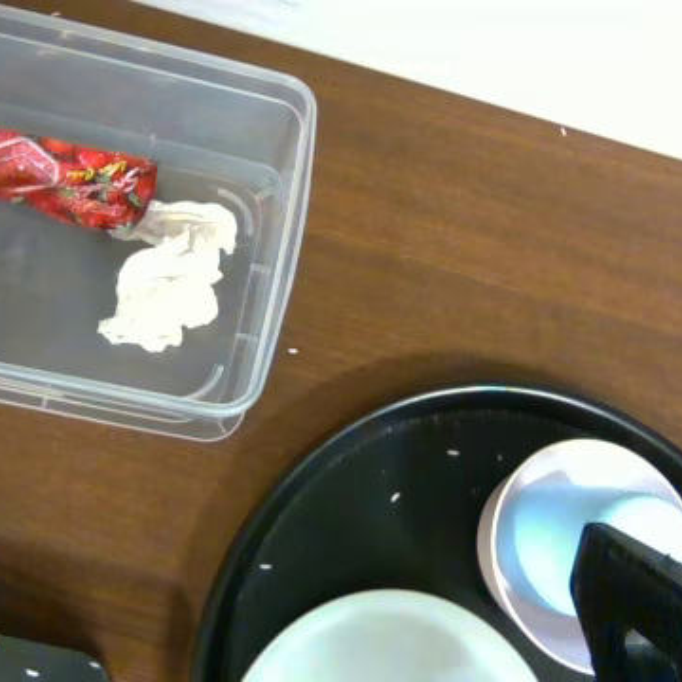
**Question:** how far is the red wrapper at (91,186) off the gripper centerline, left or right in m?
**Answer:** Left 0.118 m.

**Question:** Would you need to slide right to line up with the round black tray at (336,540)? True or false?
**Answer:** True.

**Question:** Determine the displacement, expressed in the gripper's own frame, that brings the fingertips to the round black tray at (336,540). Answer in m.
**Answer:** Right 0.032 m / down 0.190 m / forward 0.201 m.

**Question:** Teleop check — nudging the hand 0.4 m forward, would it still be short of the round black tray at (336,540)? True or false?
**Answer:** False.

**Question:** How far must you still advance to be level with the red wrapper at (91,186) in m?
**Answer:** 0.313 m.

